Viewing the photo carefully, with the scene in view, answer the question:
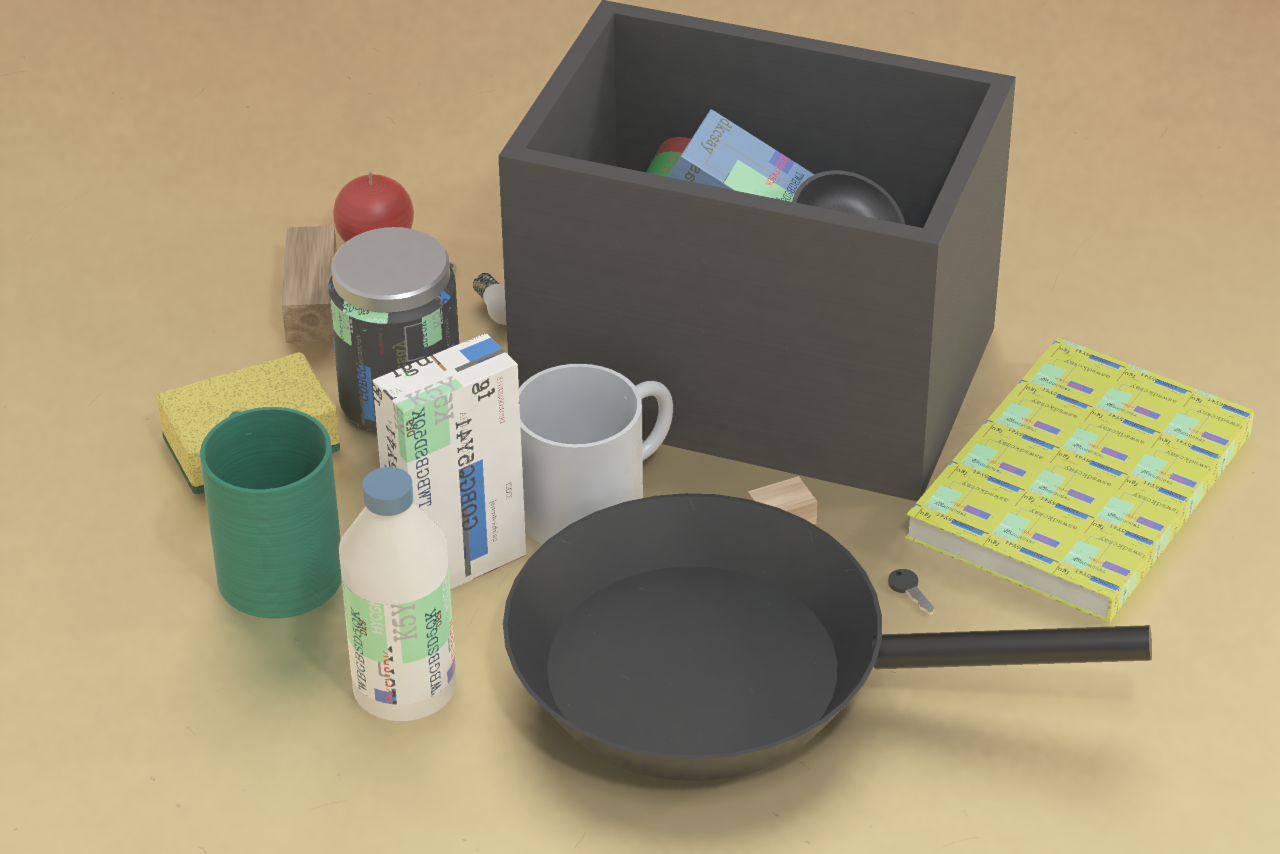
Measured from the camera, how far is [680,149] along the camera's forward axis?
213.4 centimetres

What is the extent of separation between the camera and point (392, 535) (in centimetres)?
182.5

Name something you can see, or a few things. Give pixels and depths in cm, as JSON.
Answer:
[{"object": "jar", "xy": [388, 310], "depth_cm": 204.2}, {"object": "pan", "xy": [726, 634], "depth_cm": 195.9}]

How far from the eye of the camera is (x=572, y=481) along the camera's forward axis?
1.98 m

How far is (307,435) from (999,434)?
47.6 centimetres

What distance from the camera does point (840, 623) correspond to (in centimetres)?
194.9

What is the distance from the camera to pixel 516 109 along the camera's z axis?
2.42 metres

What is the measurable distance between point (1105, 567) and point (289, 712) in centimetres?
53.8

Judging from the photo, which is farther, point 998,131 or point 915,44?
point 915,44

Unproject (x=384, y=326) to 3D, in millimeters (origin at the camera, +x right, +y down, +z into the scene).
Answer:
(-173, -68, 2047)

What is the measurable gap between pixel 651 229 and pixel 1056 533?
335 mm

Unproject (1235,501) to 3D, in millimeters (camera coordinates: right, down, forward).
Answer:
(405, 51, 2058)

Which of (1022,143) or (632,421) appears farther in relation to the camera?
(1022,143)

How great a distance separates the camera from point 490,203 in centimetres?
232.4

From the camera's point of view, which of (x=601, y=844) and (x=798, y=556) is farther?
(x=798, y=556)

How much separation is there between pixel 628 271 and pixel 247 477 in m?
0.29

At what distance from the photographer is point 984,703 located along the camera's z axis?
191.5 cm

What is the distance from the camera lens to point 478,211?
7.600ft
